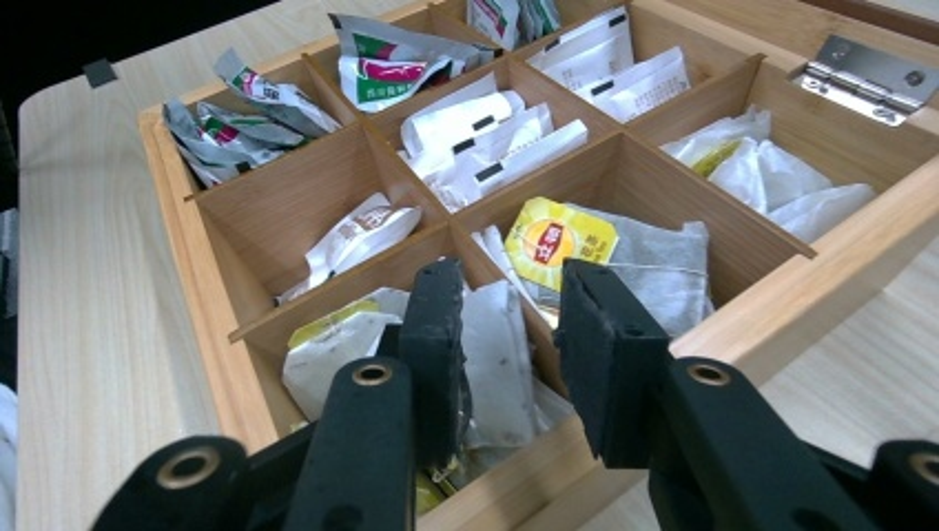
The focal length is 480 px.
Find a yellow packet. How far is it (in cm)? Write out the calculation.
Position in the image: (556, 233)
Endpoints: (512, 229), (603, 264)
Size in the image = sqrt((603 - 512)^2 + (264 - 229)^2) = 97 px
True size ≈ 3.1 cm
Distance = focal length * true size / size in the image = 480 * 3.1 / 97 = 15.3 cm
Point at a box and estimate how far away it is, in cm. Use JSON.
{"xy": [791, 284], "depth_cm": 12.1}
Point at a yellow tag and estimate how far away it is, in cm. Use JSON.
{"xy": [366, 304], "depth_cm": 14.4}
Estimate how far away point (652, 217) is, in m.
0.169
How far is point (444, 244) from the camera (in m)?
0.148
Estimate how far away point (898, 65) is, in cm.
15.9
